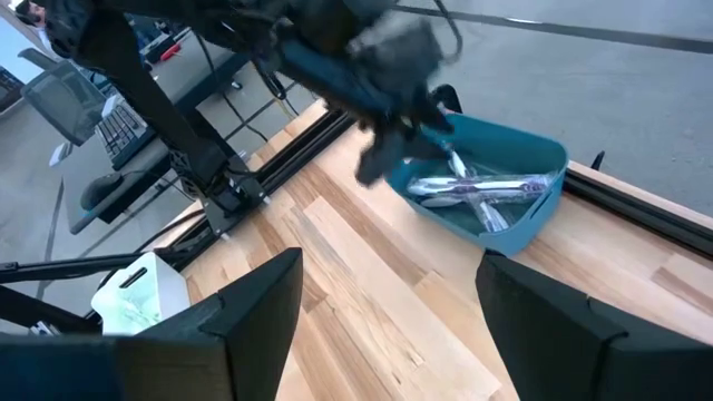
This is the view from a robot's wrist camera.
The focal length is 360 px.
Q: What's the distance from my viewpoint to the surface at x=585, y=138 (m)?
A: 1.484 metres or so.
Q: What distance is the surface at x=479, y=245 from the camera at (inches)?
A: Around 17.6 inches.
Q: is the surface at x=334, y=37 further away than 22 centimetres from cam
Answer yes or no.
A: Yes.
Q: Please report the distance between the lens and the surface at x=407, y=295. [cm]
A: Roughly 46.4 centimetres.
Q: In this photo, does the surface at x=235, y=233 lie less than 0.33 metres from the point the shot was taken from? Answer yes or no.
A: No.
